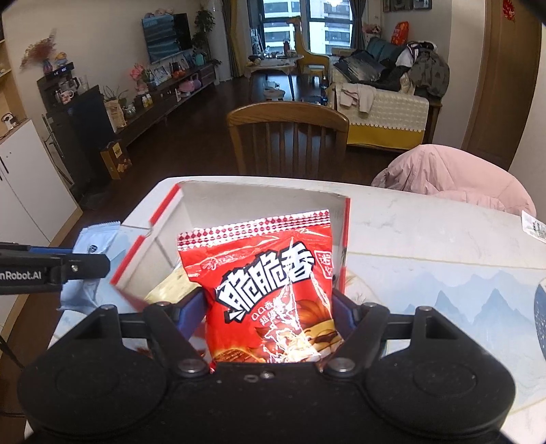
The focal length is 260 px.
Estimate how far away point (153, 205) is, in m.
0.549
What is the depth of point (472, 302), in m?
0.314
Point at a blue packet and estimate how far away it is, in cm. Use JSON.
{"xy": [95, 239], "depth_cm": 18.1}
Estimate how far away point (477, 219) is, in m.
0.432
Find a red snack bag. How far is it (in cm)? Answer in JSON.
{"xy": [264, 273], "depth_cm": 13.6}
